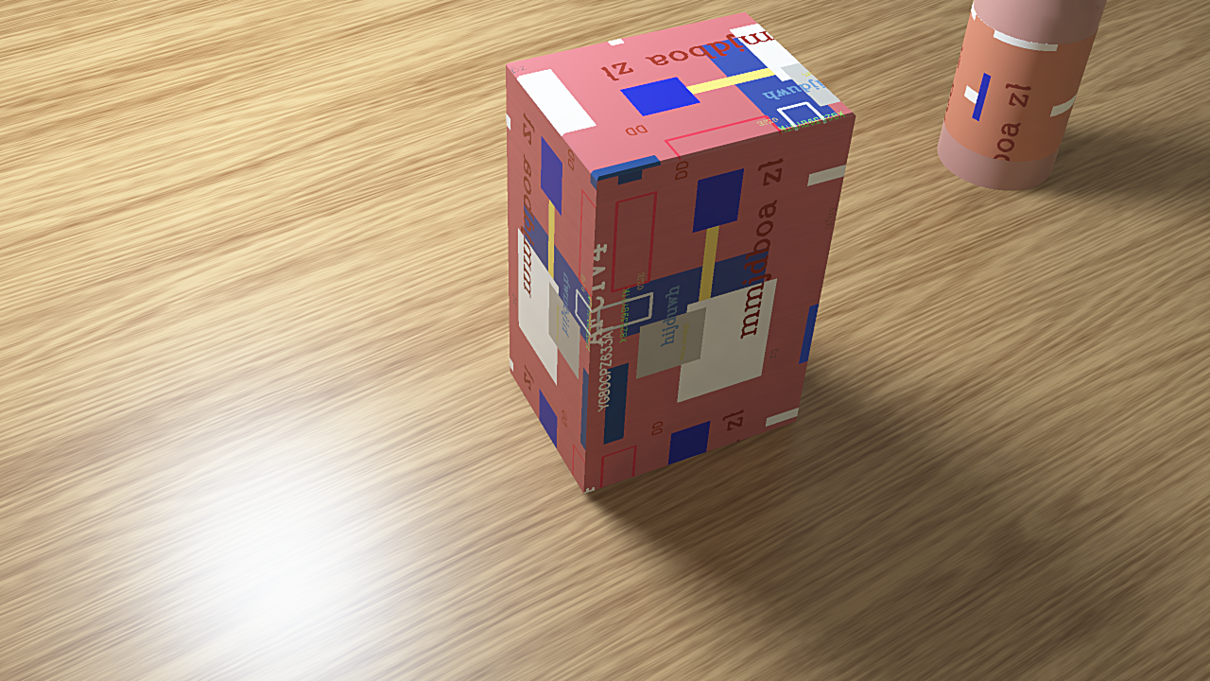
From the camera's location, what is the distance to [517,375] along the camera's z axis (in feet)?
1.531

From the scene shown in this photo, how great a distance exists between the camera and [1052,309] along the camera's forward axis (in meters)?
0.511

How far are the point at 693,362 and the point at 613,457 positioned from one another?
0.135ft

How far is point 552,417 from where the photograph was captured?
442 mm

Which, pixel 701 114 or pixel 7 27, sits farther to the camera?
pixel 7 27

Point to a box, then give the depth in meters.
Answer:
(667, 240), 0.375 meters

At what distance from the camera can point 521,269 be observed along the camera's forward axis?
429 mm

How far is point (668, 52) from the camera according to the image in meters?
0.396

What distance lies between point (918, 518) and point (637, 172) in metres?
0.159

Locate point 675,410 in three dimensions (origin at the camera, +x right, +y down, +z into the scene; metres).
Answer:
(0.022, 0.022, 0.427)

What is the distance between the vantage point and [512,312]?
17.75 inches

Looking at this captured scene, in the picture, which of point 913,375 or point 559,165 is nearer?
point 559,165

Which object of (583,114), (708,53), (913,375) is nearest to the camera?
(583,114)

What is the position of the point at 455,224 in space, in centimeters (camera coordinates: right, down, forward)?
(-6.0, -4.6, 53.5)

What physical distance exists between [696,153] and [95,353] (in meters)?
0.241

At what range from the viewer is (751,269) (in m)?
0.399

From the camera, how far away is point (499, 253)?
523mm

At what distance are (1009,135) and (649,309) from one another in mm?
232
